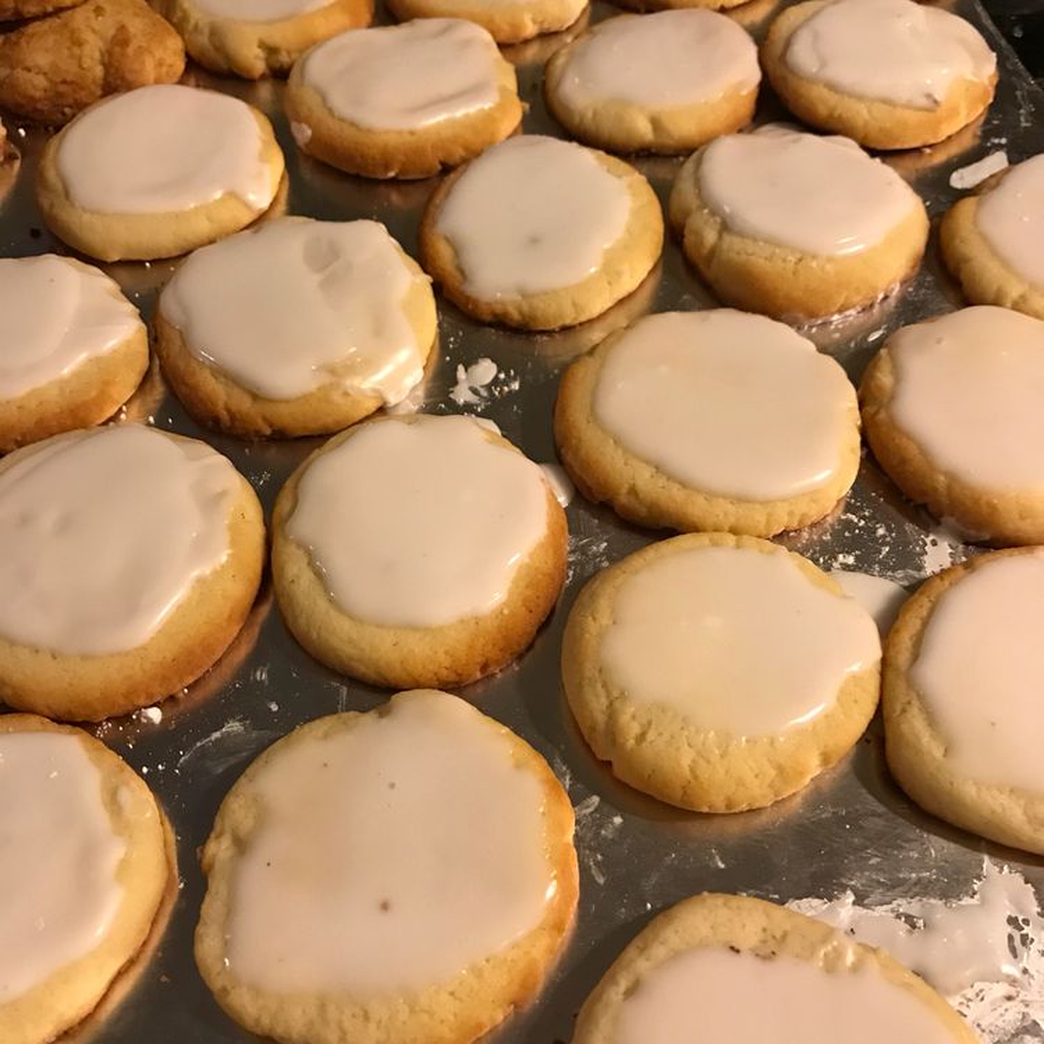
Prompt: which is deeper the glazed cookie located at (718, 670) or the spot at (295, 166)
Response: The spot at (295, 166)

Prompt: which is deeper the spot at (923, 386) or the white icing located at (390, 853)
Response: The spot at (923, 386)

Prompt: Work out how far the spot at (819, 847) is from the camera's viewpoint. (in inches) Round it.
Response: 12 in

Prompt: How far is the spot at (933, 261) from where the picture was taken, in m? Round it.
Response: 0.39 m

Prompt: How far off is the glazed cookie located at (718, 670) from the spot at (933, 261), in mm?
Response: 134 mm

